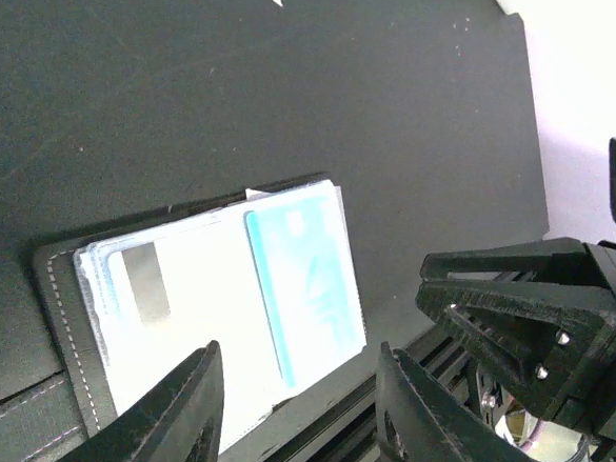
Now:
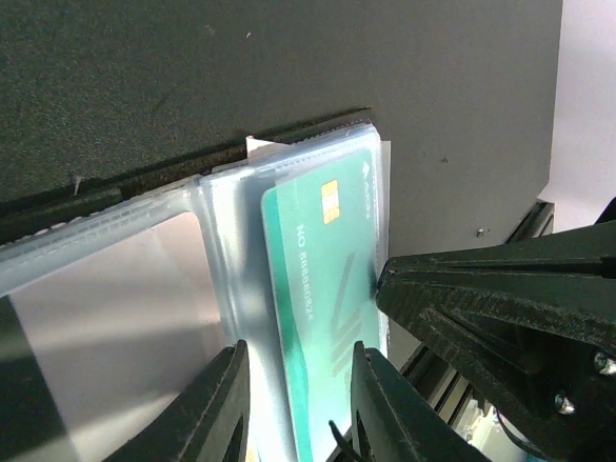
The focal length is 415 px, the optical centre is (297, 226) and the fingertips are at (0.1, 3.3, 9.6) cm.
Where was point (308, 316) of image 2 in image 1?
[283, 288]
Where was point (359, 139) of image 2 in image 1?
[317, 187]
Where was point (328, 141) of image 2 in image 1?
[292, 191]
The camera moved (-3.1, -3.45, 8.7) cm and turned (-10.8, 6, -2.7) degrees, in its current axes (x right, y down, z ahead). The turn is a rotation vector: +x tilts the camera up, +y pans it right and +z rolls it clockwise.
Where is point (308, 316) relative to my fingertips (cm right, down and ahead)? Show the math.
Match in image 1: (283, 288)
Lens distortion: small
Corrected for the turn = (283, 288) rotated by (10.8, -6, 2.7) degrees = (238, 208)
Parallax in y = 208 − 316 = -108 px
Pixels from centre = 208 − 226 = -18 px
Depth = (focal length × move down − pixels from centre × move ahead) / parallax = (415 × (-3.45) − (-18) × 8.7) / (-108) = (-1431.75 − (-156.6)) / (-108) = -1275.15 / (-108) = 11.8 cm
Right of the camera = (x − centre x) × depth / focal length = (308 − 297) × 11.8 / 415 = 0.3 cm
Down from the camera = (y − centre y) × depth / focal length = (316 − 226) × 11.8 / 415 = 2.6 cm
Offset = (right, down, depth) − fingertips = (0.3, 2.6, 11.8) − (0.1, 3.3, 9.6) = (0.2, -0.7, 2.2) cm
Is that point where the fingertips would close? no
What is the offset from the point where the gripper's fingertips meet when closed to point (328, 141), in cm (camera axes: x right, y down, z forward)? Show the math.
Match in image 1: (292, 191)
Lens distortion: small
Corrected for the turn = (292, 191) rotated by (10.8, -6, 2.7) degrees = (251, 108)
Parallax in x = 251 − 328 = -77 px
Pixels from centre = 251 − 297 = -46 px
Depth = (focal length × move right − pixels from centre × move ahead) / parallax = (415 × (-3.1) − (-46) × 8.7) / (-77) = (-1286.5 − (-400.2)) / (-77) = -886.3 / (-77) = 11.5 cm
Right of the camera = (x − centre x) × depth / focal length = (328 − 297) × 11.5 / 415 = 0.9 cm
Down from the camera = (y − centre y) × depth / focal length = (141 − 226) × 11.5 / 415 = -2.4 cm
Offset = (right, down, depth) − fingertips = (0.9, -2.4, 11.5) − (0.1, 3.3, 9.6) = (0.8, -5.7, 1.9) cm
Is that point where the fingertips would close? no
